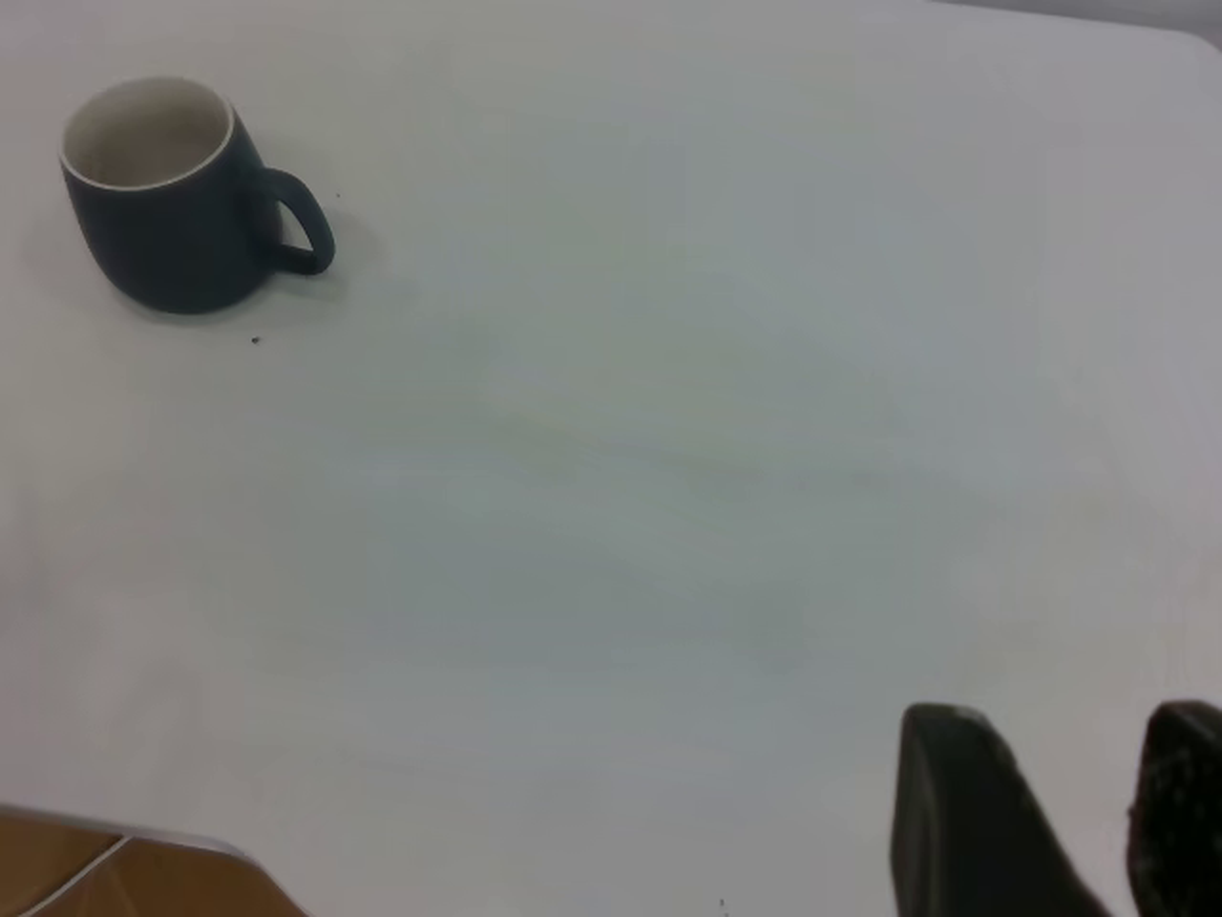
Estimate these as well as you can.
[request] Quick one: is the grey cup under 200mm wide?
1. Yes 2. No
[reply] 1
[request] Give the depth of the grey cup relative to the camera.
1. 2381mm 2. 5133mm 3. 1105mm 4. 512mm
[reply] 4
